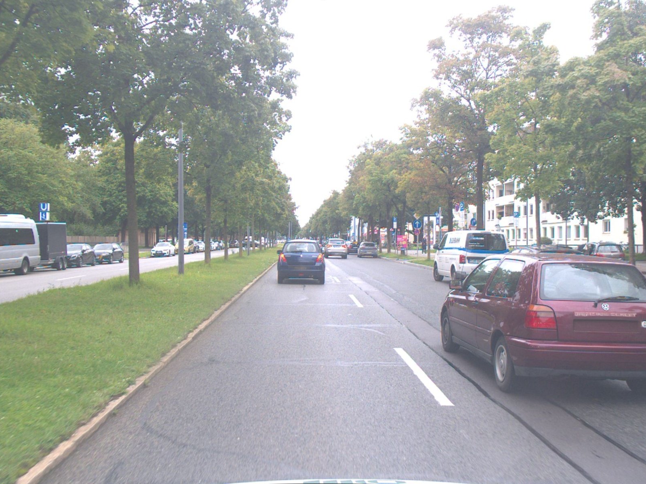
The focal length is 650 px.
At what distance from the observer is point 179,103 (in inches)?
641

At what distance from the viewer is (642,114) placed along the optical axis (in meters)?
15.5

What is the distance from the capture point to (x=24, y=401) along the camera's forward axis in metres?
5.34

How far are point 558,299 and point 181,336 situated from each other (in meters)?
5.27

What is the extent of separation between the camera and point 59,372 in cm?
634

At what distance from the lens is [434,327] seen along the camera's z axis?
1174 centimetres

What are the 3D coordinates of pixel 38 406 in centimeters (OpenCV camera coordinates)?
(-224, 124, 513)

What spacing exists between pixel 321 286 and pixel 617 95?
10.4 m

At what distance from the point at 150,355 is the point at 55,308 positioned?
539cm

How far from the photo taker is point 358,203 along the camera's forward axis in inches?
2729

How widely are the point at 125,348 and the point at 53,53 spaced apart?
141 inches

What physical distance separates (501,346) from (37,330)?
6.01 meters

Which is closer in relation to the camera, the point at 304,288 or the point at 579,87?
the point at 579,87

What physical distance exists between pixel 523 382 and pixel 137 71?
9.22 metres

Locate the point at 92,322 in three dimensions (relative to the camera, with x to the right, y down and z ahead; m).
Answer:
(-3.68, 1.22, 10.38)

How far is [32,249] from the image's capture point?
32.2 meters

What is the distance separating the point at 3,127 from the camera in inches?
2695

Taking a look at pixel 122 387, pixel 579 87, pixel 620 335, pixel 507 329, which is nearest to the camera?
pixel 620 335

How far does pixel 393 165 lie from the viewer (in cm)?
5482

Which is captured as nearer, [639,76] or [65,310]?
[65,310]

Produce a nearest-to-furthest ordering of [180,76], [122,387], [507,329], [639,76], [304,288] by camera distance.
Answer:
1. [122,387]
2. [507,329]
3. [180,76]
4. [639,76]
5. [304,288]

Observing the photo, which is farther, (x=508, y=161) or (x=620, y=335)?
(x=508, y=161)

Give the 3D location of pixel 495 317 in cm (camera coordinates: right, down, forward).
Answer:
(188, 79, 711)
